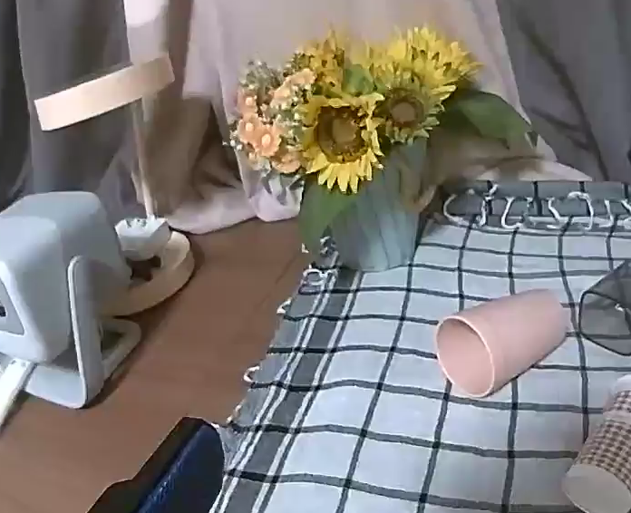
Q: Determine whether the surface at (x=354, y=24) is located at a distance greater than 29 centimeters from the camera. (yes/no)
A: yes
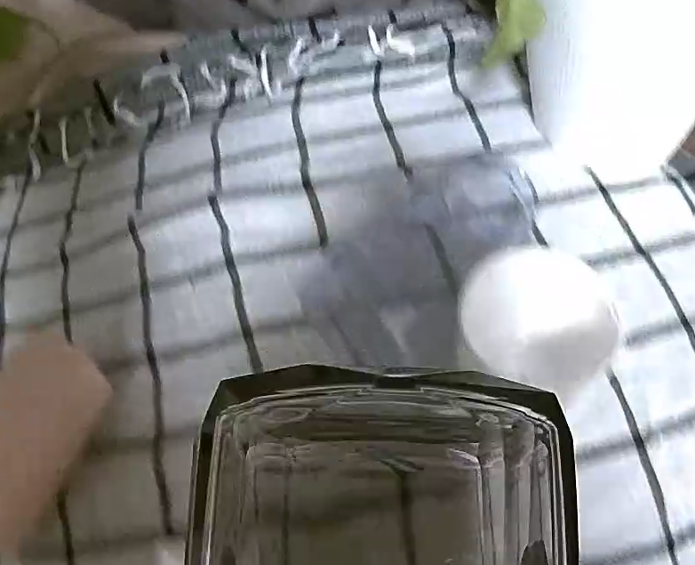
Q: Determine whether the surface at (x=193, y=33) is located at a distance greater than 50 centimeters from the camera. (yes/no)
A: no
